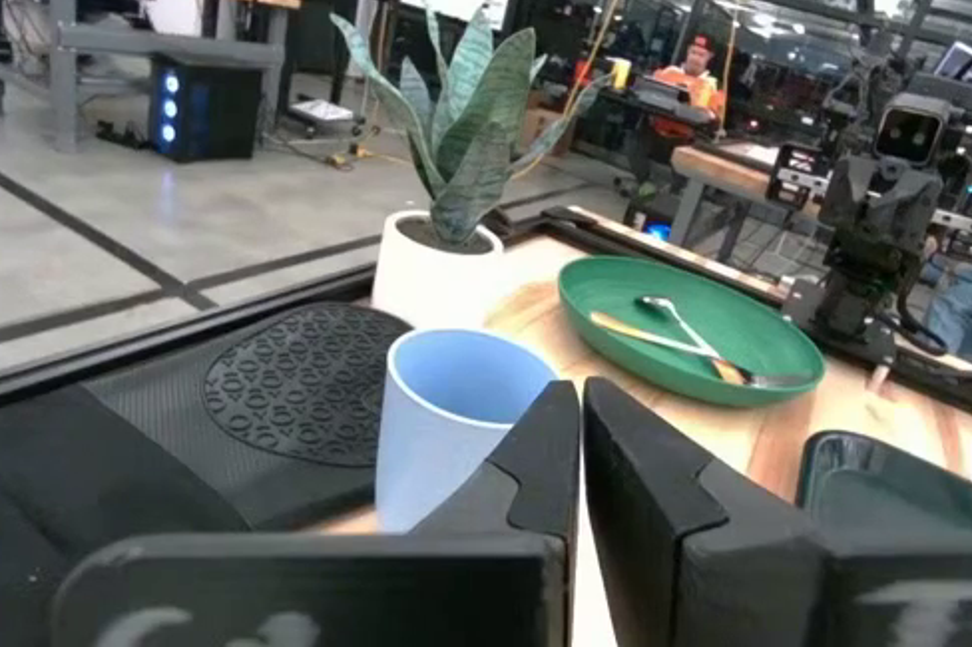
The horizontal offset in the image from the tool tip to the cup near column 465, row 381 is 0.035 meters to the left.
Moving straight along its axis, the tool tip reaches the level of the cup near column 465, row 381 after 0.167 meters.
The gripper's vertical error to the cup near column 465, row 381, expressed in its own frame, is 0.082 meters down.
